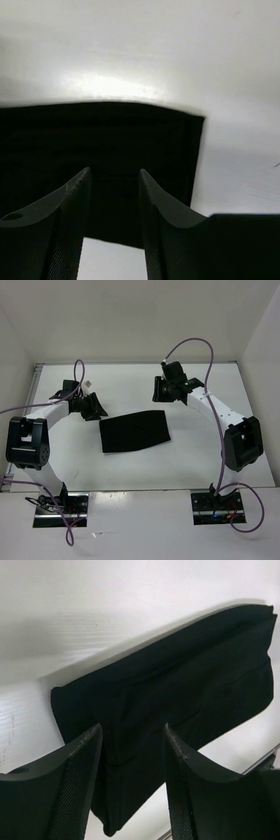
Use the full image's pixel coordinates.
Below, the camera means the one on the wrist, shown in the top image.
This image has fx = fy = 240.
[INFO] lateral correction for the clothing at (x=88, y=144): Left
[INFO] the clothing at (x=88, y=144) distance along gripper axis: 4.5 in
